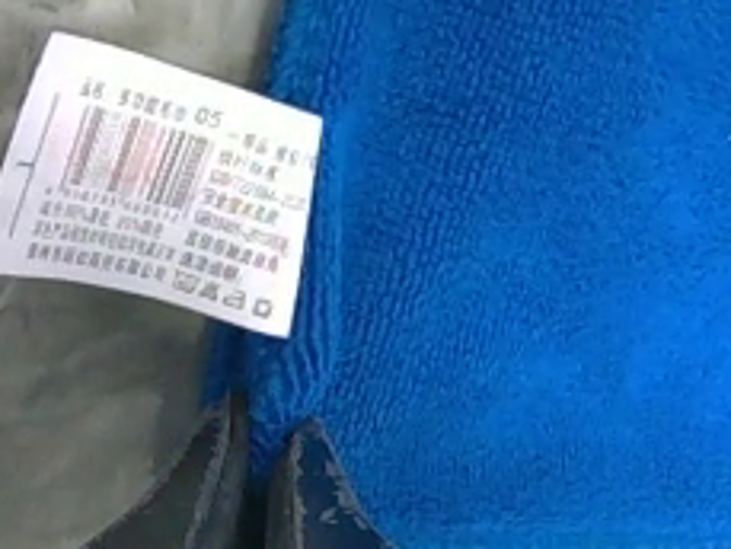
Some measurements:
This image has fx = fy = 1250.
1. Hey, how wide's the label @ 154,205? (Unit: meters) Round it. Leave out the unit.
0.03
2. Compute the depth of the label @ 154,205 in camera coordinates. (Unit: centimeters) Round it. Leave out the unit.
14
